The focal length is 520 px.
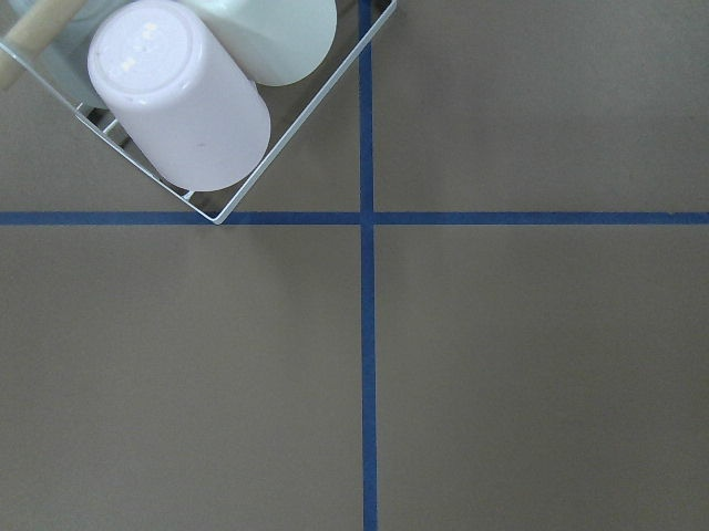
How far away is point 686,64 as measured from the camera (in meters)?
0.41

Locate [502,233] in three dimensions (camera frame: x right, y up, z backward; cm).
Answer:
(11.2, 2.6, -39.2)

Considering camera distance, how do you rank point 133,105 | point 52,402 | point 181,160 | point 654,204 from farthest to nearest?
point 654,204, point 52,402, point 181,160, point 133,105

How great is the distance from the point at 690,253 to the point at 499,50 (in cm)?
21.7

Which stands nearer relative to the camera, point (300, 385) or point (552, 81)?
point (300, 385)

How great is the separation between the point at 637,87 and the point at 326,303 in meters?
0.30

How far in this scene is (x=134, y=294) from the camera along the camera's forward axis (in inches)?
14.89

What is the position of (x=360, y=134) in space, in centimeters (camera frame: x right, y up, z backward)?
(0.4, 10.3, -39.6)

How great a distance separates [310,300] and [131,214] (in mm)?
149

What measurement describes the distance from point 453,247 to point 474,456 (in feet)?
0.51

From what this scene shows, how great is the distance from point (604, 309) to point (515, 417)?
10.6 centimetres

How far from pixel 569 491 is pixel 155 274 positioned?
1.121ft

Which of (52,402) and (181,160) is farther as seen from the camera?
(52,402)

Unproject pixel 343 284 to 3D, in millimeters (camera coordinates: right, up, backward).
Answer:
(-8, -12, -384)

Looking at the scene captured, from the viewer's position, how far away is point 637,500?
0.38 meters

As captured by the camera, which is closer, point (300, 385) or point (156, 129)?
point (156, 129)

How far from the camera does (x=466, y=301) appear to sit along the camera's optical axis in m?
0.39

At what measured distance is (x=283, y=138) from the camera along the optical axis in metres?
0.39

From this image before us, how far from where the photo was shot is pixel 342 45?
1.318 feet

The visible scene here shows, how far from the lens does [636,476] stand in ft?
1.24

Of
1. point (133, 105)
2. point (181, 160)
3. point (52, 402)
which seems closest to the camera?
point (133, 105)

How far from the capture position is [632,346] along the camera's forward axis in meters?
0.39

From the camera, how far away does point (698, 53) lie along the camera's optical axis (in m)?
0.41
